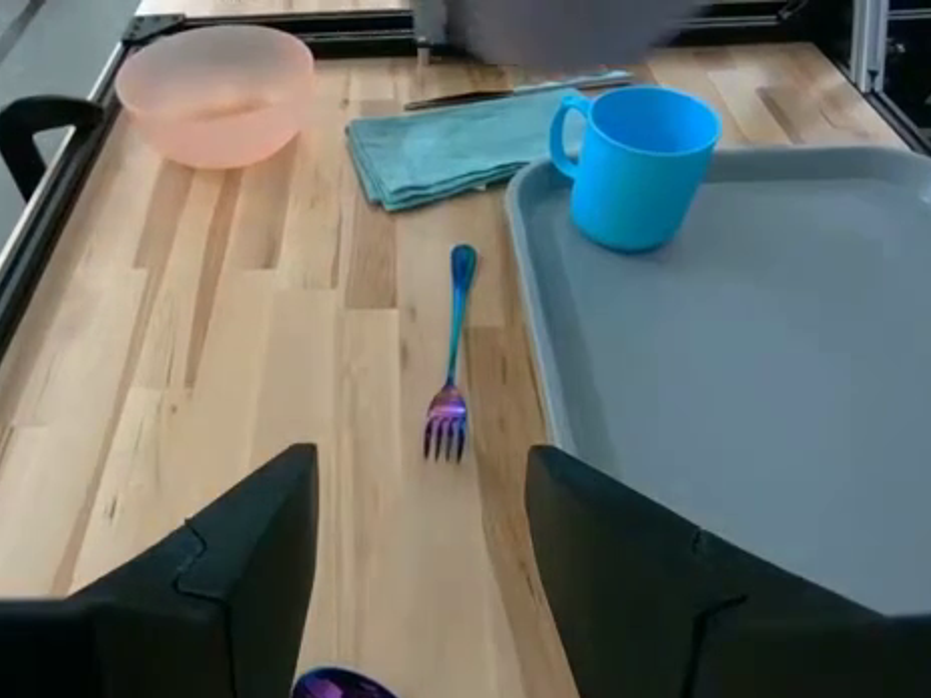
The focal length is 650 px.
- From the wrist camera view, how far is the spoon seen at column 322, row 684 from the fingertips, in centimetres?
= 21.2
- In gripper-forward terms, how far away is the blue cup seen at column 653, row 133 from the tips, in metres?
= 0.404
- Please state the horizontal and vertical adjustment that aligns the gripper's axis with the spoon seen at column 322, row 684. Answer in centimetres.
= 3.3 left, then 17.1 down
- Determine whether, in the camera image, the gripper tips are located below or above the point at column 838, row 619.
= above
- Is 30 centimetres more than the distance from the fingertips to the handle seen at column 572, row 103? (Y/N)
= N
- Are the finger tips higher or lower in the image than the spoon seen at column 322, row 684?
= higher
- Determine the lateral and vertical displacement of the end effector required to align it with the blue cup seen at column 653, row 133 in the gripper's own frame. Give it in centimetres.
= 19.1 right, then 5.5 up
